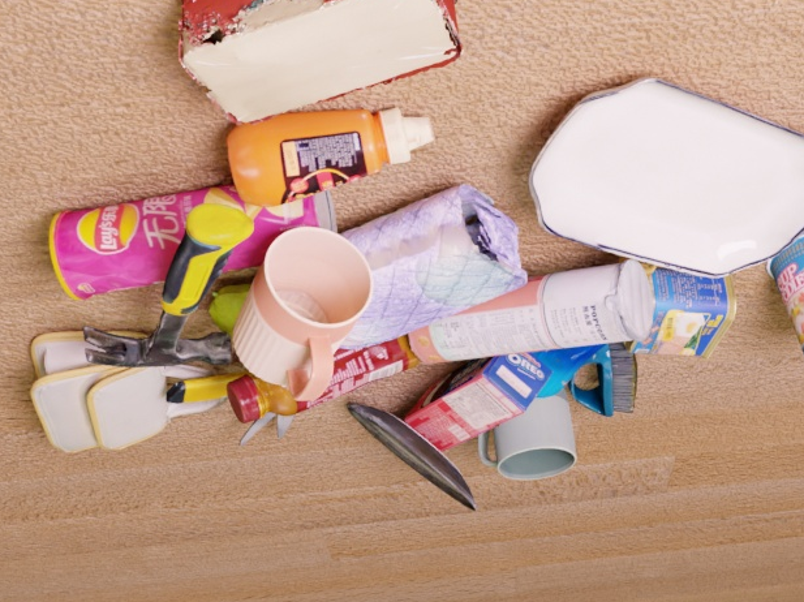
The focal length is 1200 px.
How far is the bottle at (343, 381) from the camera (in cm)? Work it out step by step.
Edges: (230, 404), (415, 355)
Real span ≈ 17.5 cm
Span in the image = √((415 - 230)² + (404 - 355)²) = 191 px
Depth = focal length × real span / span in the image = 1200 × 17.5 / 191 = 109.9 cm
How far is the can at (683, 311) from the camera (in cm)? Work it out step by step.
Edges: (631, 349), (730, 280)
Real span ≈ 11.7 cm
Span in the image = √((730 - 631)² + (349 - 280)²) = 121 px
Depth = focal length × real span / span in the image = 1200 × 11.7 / 121 = 116.0 cm
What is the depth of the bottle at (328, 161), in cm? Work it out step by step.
Edges: (230, 171), (431, 124)
Real span ≈ 15.2 cm
Span in the image = √((431 - 230)² + (171 - 124)²) = 206 px
Depth = focal length × real span / span in the image = 1200 × 15.2 / 206 = 88.5 cm
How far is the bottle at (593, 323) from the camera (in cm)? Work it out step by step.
Edges: (607, 266), (607, 413)
Real span ≈ 13.9 cm
Span in the image = 413 - 266 = 147 px
Depth = focal length × real span / span in the image = 1200 × 13.9 / 147 = 113.5 cm
